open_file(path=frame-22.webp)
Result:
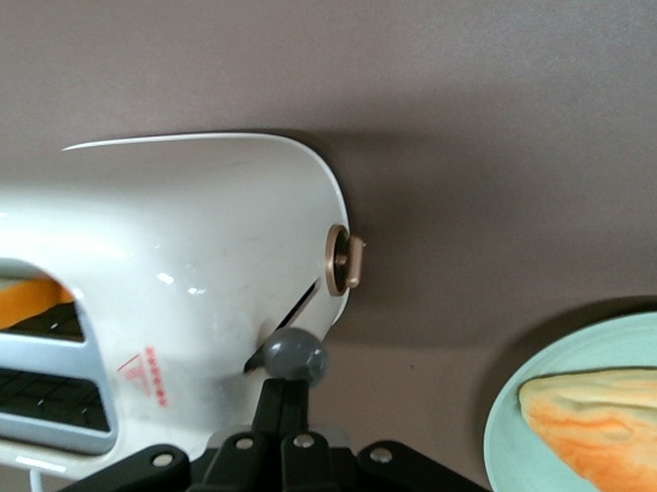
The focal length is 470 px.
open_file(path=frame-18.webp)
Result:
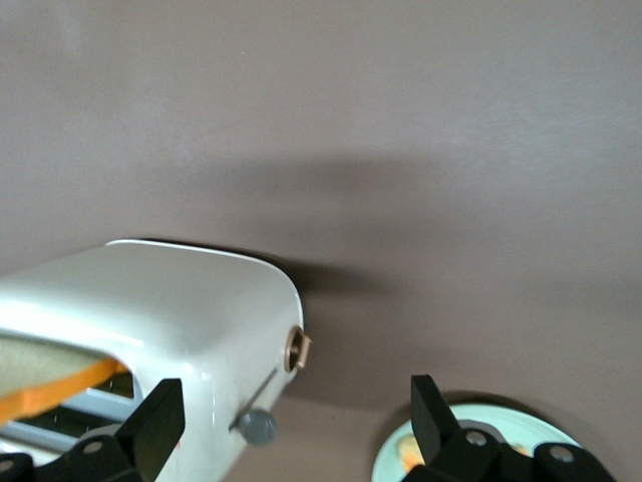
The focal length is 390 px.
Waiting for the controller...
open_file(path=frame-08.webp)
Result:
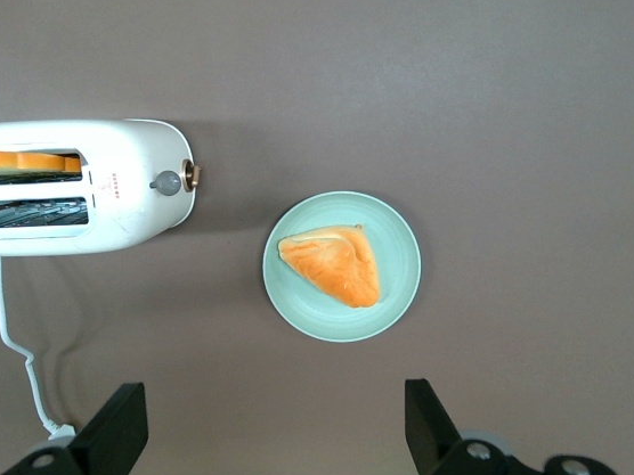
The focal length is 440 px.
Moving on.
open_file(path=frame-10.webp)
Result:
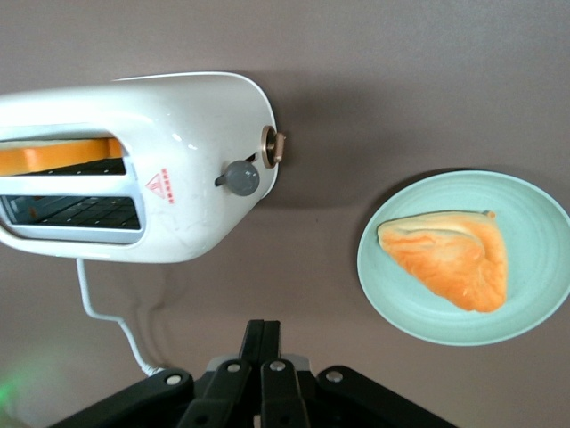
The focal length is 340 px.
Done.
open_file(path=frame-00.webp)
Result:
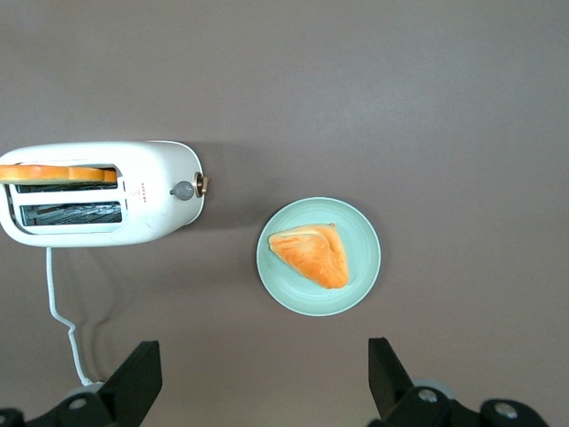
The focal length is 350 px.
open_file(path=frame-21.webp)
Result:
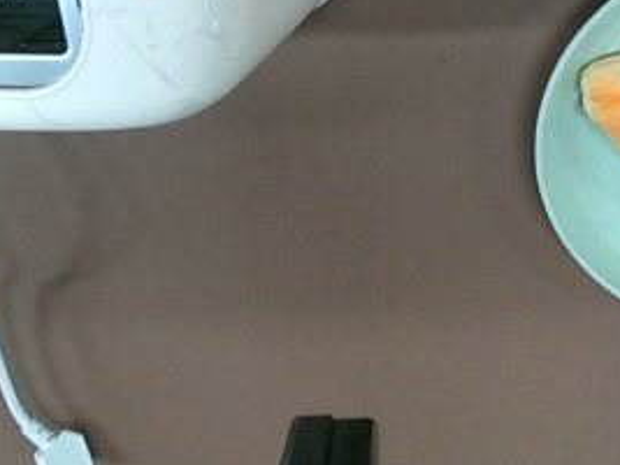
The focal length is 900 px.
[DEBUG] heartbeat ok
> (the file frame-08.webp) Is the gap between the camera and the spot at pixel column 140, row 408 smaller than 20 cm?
Yes.
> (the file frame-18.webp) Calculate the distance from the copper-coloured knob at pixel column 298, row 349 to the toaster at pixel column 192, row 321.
12.0 cm.
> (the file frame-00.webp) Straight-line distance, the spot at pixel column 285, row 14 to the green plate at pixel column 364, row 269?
41.8 cm.
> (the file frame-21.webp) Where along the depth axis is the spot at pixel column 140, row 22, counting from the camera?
27.9 cm.
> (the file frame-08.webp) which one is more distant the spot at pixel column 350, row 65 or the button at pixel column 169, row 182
The spot at pixel column 350, row 65.
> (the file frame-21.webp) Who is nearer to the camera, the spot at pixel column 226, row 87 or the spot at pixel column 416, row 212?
The spot at pixel column 226, row 87.
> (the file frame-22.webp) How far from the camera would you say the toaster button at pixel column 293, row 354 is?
15.8 cm.
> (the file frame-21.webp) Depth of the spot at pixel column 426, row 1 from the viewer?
41.4 cm.
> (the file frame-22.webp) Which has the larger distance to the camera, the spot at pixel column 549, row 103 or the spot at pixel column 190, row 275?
The spot at pixel column 549, row 103.
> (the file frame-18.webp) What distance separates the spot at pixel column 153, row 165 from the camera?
38.0 cm.
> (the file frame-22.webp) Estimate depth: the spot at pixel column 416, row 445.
33.5 cm.
